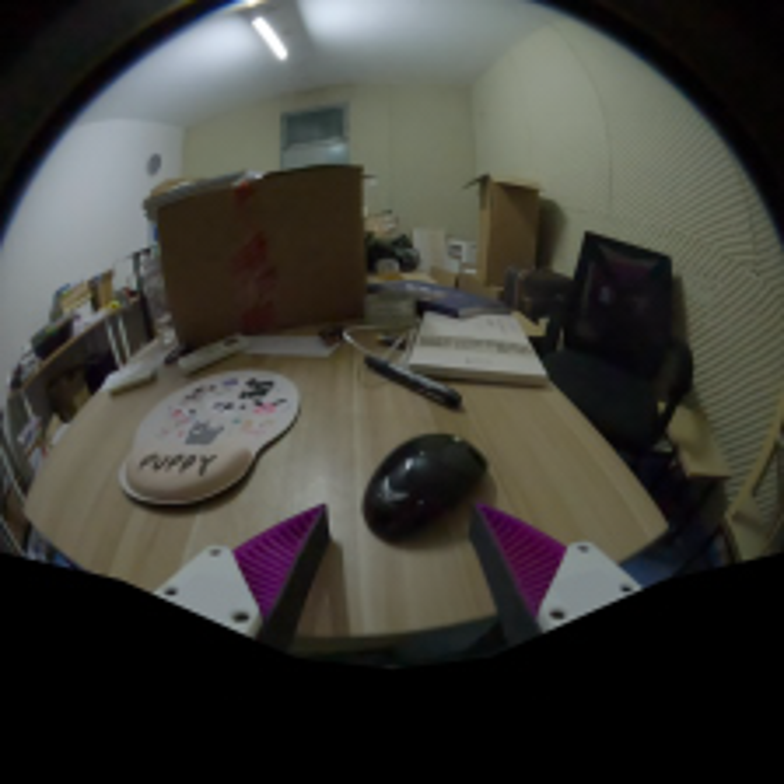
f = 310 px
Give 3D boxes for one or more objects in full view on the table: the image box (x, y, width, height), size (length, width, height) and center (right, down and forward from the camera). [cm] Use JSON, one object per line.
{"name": "black computer mouse", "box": [364, 434, 122, 105], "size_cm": [9.1, 5.3, 3.5], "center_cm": [2.1, 6.7, 21.1]}

